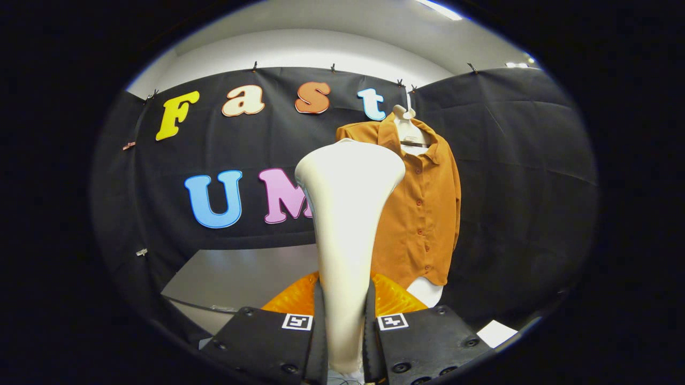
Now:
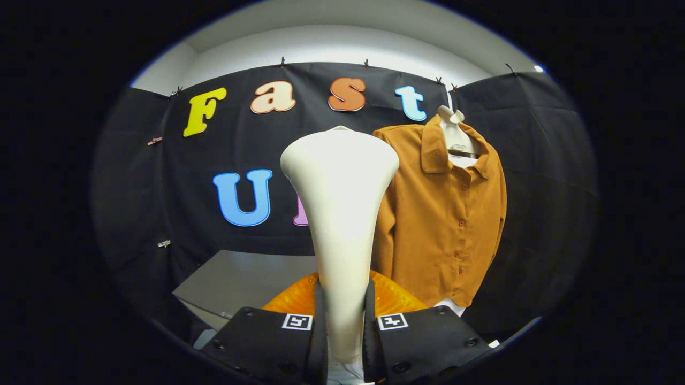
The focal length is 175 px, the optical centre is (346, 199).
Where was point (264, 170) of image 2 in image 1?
[235, 171]
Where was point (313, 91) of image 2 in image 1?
[282, 94]
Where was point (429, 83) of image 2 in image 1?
[390, 85]
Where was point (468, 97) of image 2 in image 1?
[426, 97]
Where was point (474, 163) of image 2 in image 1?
[425, 151]
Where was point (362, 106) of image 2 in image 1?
[326, 108]
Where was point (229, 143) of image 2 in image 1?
[201, 145]
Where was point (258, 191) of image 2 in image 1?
[229, 192]
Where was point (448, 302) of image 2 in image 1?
[423, 281]
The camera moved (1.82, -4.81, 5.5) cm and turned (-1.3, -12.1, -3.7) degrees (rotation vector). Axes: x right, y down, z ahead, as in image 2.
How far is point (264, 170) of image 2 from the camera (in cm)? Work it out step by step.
Same point in image 1: (235, 171)
Lens distortion: too large to triangulate
Estimated depth ≈ 76.8 cm
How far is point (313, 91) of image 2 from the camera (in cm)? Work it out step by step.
Same point in image 1: (282, 94)
Lens distortion: too large to triangulate
Estimated depth ≈ 73.7 cm
